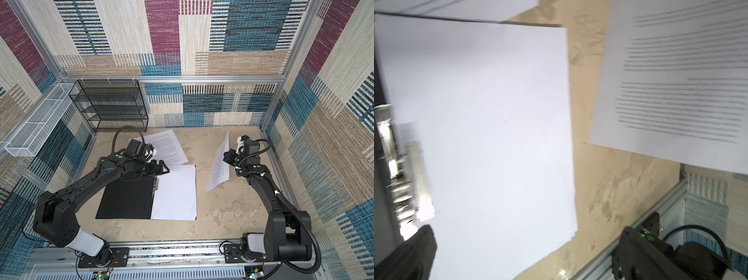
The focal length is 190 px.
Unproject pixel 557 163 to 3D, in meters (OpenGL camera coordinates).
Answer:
(-0.008, -0.031, -0.287)

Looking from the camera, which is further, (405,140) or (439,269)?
(439,269)

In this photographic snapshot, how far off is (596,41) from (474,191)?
271mm

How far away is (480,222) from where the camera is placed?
0.715 feet

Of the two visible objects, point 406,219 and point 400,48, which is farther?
point 406,219

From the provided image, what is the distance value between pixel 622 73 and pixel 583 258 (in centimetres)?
31.1

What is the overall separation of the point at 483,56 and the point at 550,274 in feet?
1.035

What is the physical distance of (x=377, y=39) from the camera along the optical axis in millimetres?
131

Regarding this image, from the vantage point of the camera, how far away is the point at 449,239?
0.197m

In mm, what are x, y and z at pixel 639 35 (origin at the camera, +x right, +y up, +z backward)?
(116, 147, -300)

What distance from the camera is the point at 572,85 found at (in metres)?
0.285

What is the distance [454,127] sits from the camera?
181 mm

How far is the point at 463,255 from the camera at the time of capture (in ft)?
0.689

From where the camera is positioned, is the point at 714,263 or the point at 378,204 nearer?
the point at 378,204

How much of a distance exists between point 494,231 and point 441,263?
0.203 ft

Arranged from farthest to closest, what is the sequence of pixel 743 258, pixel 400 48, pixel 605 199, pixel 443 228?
pixel 743 258 → pixel 605 199 → pixel 443 228 → pixel 400 48

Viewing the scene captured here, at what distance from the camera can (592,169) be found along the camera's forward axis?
13.59 inches

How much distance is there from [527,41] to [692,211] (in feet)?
2.412

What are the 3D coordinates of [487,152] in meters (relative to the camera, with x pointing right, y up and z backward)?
(-0.086, -0.013, -0.210)

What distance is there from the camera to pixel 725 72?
25.4 cm

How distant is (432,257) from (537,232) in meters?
0.216

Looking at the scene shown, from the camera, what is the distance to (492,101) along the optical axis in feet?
0.669

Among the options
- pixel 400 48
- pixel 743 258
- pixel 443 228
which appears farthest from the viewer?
pixel 743 258
